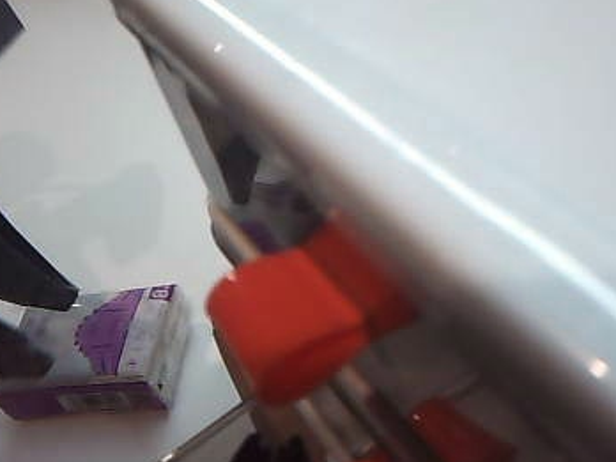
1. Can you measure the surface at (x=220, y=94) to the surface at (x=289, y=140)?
15 millimetres
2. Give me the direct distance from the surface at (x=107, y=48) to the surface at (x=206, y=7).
Around 578 millimetres, point to point.
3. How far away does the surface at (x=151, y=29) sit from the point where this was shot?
Maybe 107 millimetres.
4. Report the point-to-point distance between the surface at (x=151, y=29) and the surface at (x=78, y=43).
The distance is about 595 millimetres.
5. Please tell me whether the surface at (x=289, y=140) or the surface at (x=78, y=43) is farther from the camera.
The more distant is the surface at (x=78, y=43).
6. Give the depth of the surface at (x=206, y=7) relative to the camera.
That's 99 millimetres.
